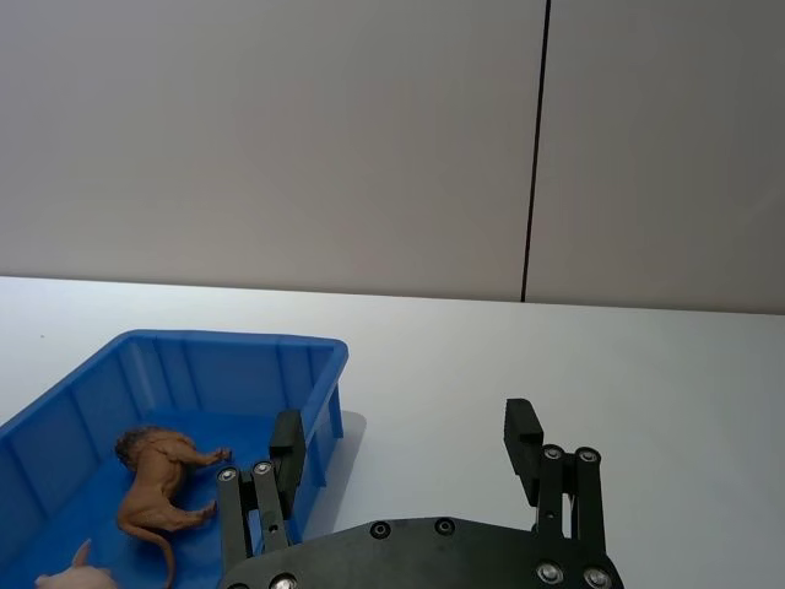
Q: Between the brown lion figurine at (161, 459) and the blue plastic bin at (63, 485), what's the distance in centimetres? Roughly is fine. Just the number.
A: 7
